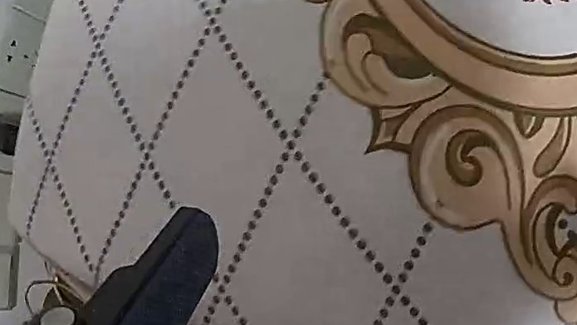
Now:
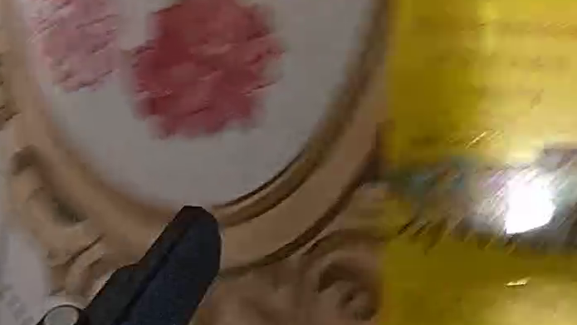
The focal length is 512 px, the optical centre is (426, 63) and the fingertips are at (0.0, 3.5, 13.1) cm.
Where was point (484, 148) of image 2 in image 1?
out of view
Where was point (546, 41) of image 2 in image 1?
out of view
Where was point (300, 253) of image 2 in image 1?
out of view
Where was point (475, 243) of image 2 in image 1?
out of view
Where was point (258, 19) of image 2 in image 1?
out of view
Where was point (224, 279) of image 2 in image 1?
[574, 118]
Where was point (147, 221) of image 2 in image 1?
[503, 71]
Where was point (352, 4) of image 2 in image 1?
out of view
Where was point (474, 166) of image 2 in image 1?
out of view
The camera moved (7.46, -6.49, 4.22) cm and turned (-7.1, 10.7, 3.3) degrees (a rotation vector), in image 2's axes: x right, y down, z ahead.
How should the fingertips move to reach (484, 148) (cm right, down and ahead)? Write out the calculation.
In image 1: out of view, so can't triangulate
Depth by eye ≈ 12.9 cm
Right of the camera = (x − centre x) × depth / focal length = (484 − 426) × 12.9 / 512 = 1.5 cm
Down from the camera = (y − centre y) × depth / focal length = (148 − 63) × 12.9 / 512 = 2.1 cm
Offset = (right, down, depth) − fingertips = (1.5, 2.1, 12.9) − (0.0, 3.5, 13.1) = (1.5, -1.4, -0.2) cm
Is that point where the fingertips would close? maybe
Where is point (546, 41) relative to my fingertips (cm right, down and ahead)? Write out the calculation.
In image 1: out of view, so can't triangulate
Depth by eye ≈ 13.2 cm
Right of the camera = (x − centre x) × depth / focal length = (546 − 426) × 13.2 / 512 = 3.1 cm
Down from the camera = (y − centre y) × depth / focal length = (41 − 63) × 13.2 / 512 = -0.6 cm
Offset = (right, down, depth) − fingertips = (3.1, -0.6, 13.2) − (0.0, 3.5, 13.1) = (3.1, -4.1, 0.1) cm
Is that point where the fingertips would close? no
